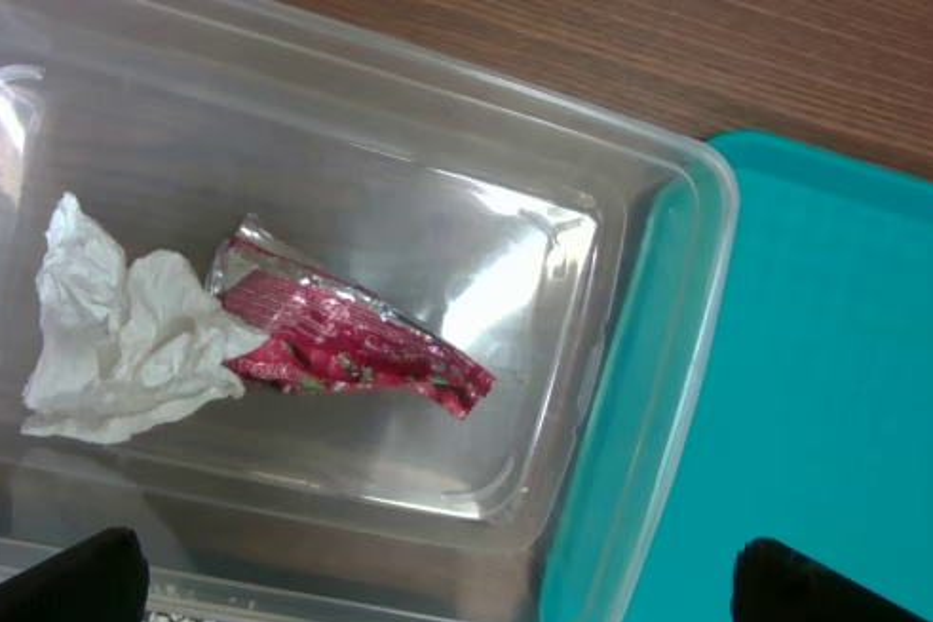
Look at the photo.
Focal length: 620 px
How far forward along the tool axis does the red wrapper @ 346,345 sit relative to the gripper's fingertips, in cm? ~16.2 centimetres
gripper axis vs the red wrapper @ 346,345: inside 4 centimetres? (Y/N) N
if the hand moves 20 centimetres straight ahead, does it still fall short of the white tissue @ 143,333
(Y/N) N
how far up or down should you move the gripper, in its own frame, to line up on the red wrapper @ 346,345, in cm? 4.2 centimetres down
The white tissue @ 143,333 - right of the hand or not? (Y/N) N
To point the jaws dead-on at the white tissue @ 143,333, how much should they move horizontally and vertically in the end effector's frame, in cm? 11.6 centimetres to the left, 2.9 centimetres down
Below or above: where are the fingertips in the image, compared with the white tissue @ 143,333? below
